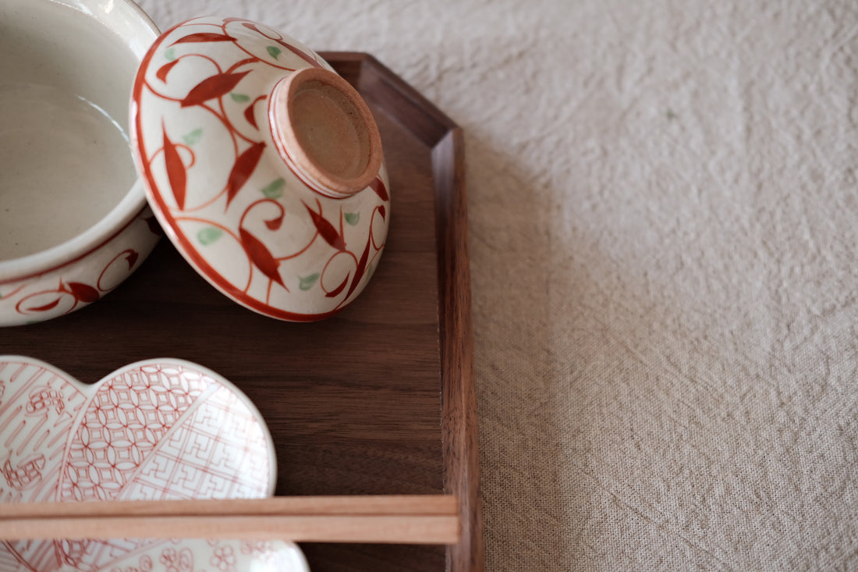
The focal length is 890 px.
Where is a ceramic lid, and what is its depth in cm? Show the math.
Location: (260, 167)
Endpoints: (178, 27), (342, 306)
Span in pixels = √((342 − 178)² + (306 − 27)²) = 324 px
Physical span ≈ 11.4 cm
Distance = focal length × physical span ÷ span in pixels = 890 × 11.4 ÷ 324 = 31.3 cm
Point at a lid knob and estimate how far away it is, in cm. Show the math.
Location: (325, 131)
Endpoints: (289, 75), (361, 190)
Span in pixels = √((361 − 289)² + (190 − 75)²) = 136 px
Physical span ≈ 4.9 cm
Distance = focal length × physical span ÷ span in pixels = 890 × 4.9 ÷ 136 = 32.1 cm
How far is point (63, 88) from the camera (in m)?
0.406
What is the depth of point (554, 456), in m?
0.386
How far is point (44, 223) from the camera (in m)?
0.376
